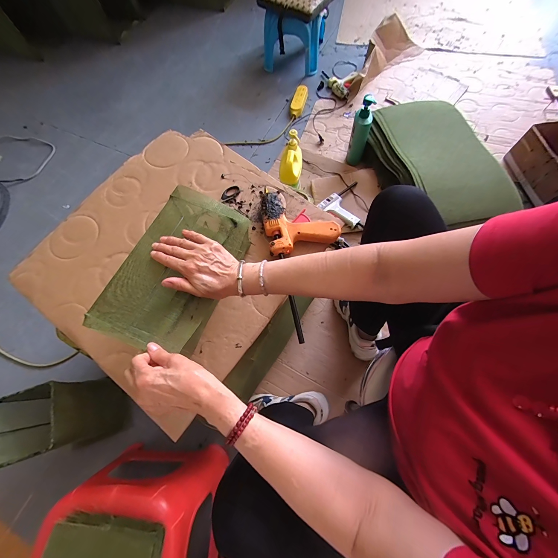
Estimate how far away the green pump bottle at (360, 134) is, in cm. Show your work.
Edges: (369, 94), (351, 165)
Physical span ≈ 28.5 cm
Span in pixels = sqrt((369 - 351)^2 + (165 - 94)^2) = 73 px
Focal length ≈ 250 px
Depth = focal length * physical span / span in pixels = 250 * 28.5 / 73 = 97.6 cm
